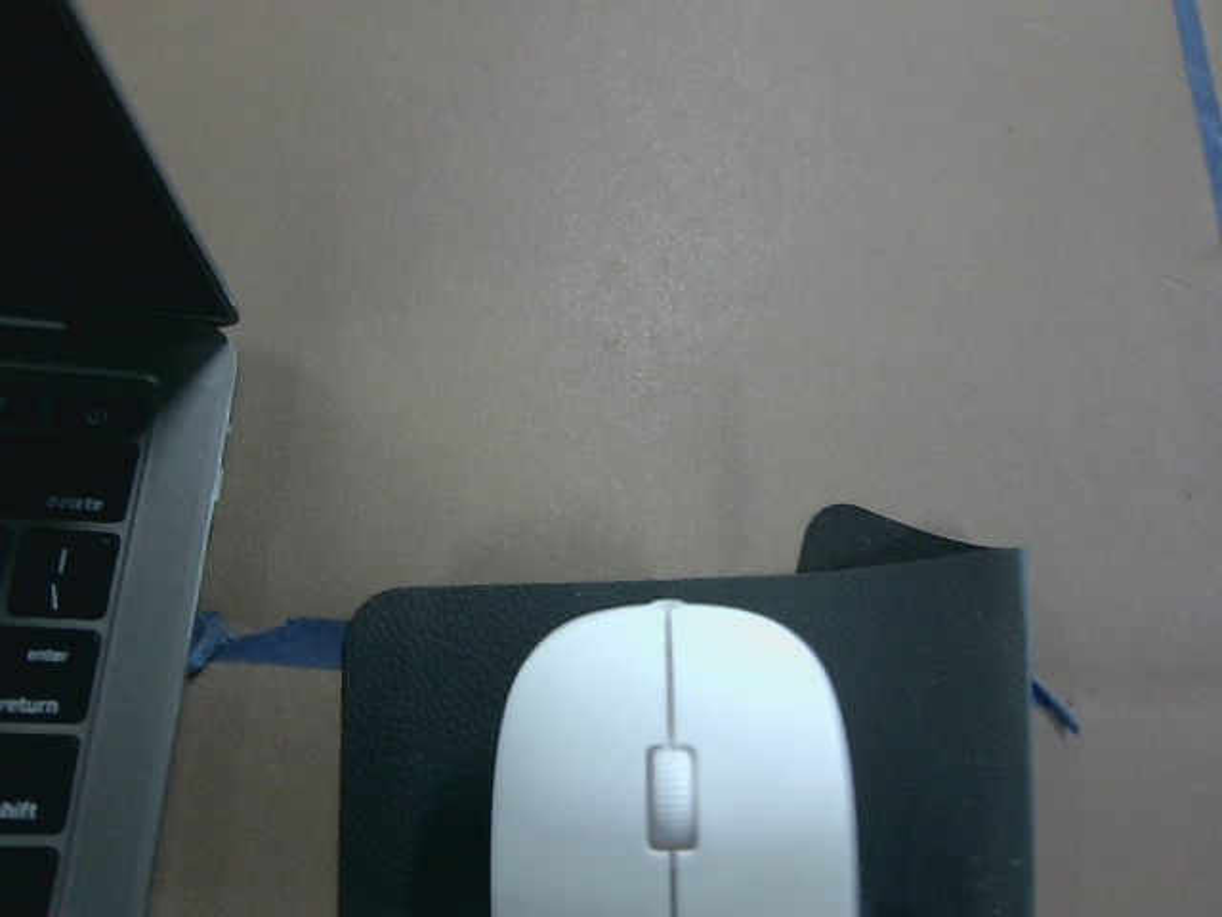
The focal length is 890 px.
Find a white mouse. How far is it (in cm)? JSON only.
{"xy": [673, 782], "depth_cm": 12.6}
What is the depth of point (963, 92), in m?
0.269
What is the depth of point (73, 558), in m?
0.168
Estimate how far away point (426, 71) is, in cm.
23.1
